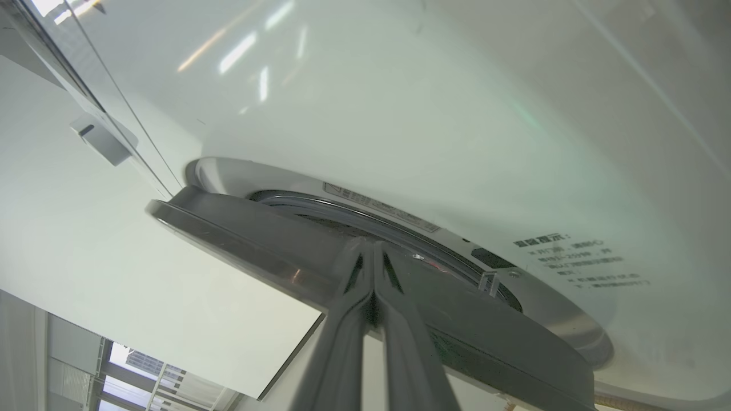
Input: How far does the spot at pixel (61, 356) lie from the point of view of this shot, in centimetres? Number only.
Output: 248.6
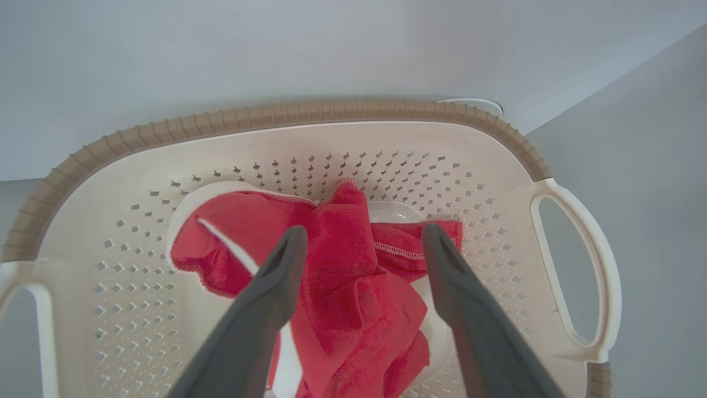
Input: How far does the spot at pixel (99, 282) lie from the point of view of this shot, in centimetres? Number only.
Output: 20.4
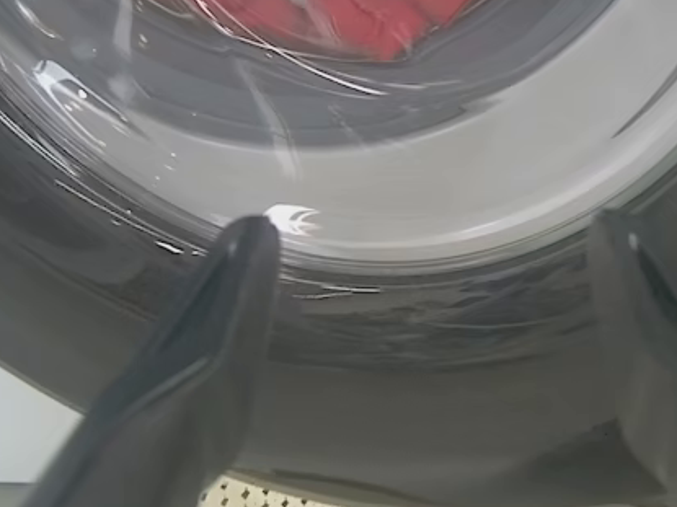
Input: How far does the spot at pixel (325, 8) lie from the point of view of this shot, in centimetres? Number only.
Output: 40.6
